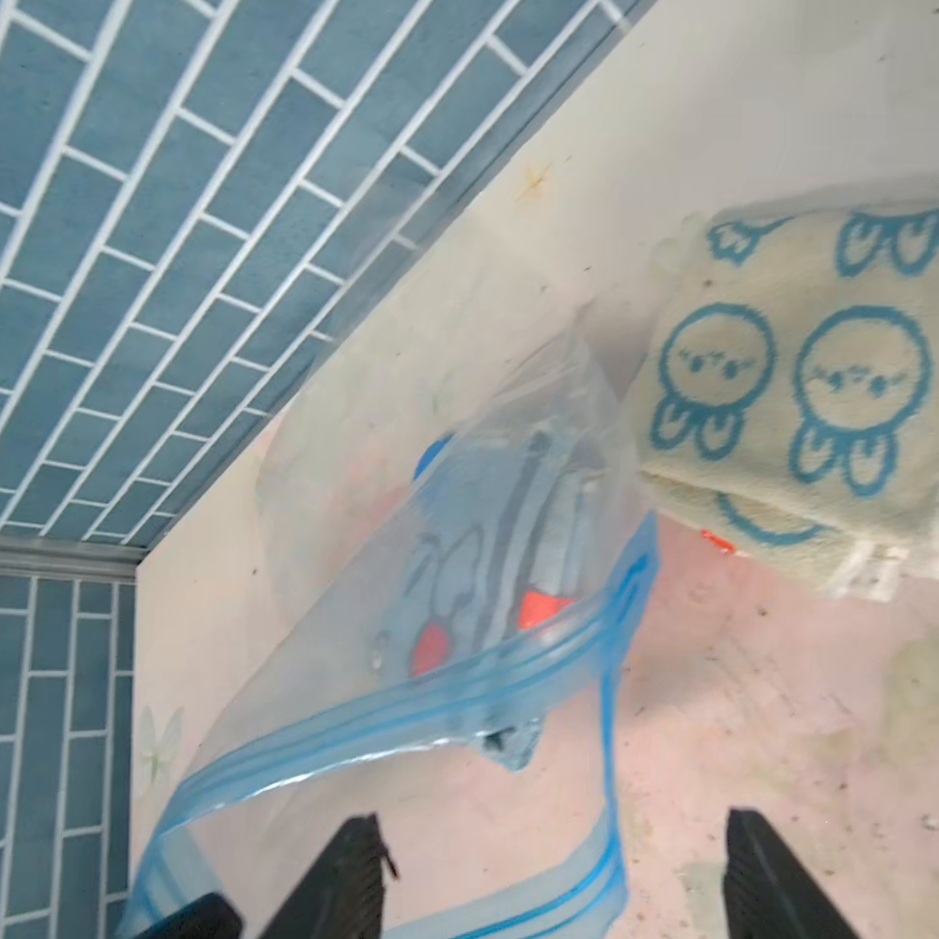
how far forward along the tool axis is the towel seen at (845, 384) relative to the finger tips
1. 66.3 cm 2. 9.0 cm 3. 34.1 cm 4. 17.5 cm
4

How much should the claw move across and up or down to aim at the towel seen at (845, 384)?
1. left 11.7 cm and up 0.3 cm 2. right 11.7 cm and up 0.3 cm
2

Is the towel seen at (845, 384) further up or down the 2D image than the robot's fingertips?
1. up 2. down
1

